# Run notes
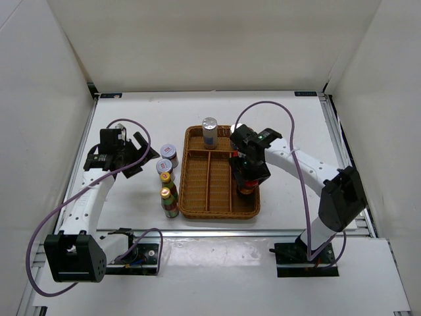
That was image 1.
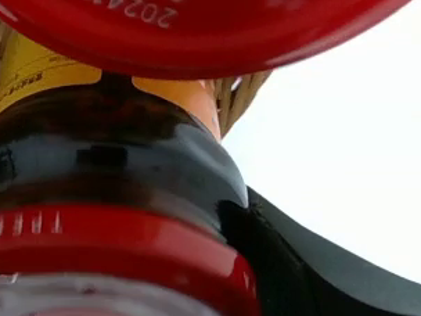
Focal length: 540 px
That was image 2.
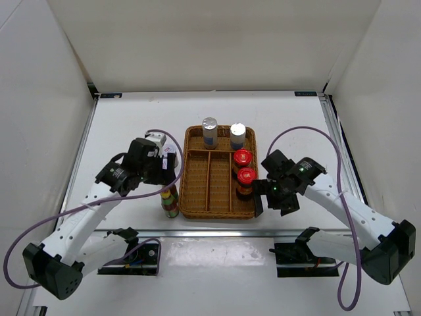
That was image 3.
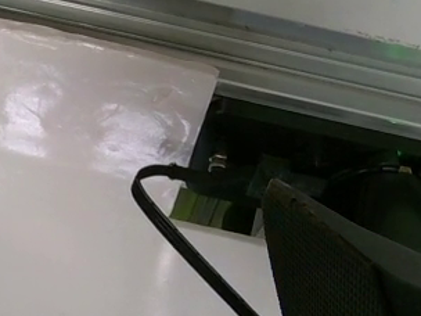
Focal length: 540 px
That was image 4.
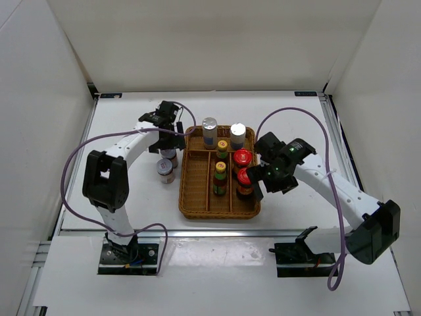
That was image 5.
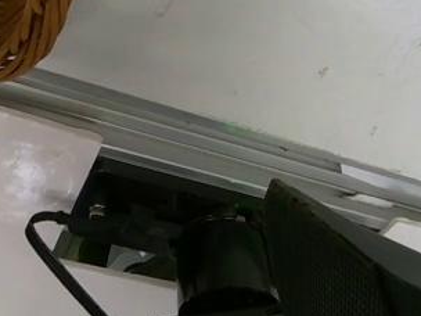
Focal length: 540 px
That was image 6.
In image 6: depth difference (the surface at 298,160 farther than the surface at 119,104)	0.054 m
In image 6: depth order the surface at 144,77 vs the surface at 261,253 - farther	the surface at 261,253
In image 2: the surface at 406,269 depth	0.368 m
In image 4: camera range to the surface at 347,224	0.114 m
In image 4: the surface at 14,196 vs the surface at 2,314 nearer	the surface at 14,196
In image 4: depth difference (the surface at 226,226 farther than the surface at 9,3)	0.112 m
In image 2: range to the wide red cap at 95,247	0.075 m
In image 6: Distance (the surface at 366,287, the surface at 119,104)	0.230 m
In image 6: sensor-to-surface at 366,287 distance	0.092 m
